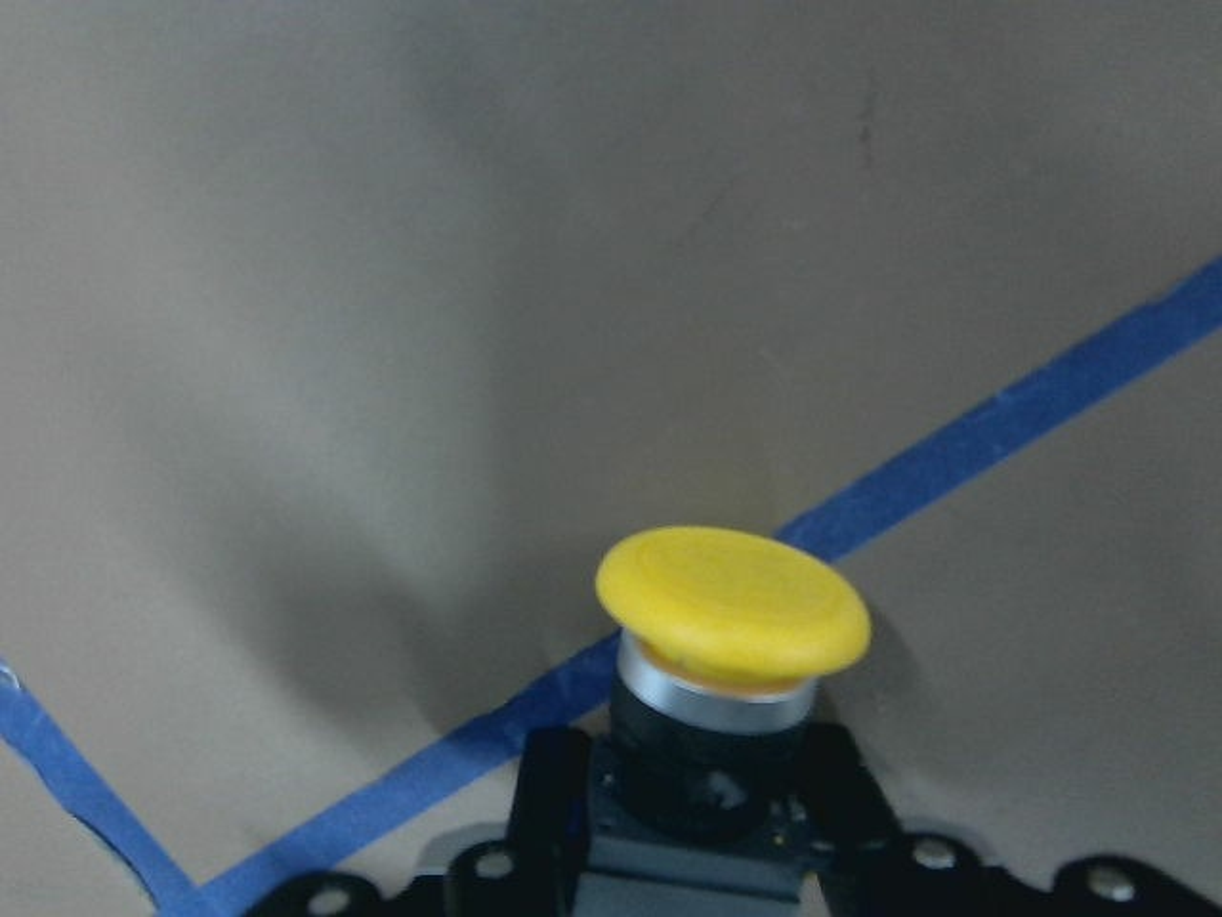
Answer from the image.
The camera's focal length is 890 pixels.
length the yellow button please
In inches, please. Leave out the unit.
1.6
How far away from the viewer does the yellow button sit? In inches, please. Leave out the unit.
4.9
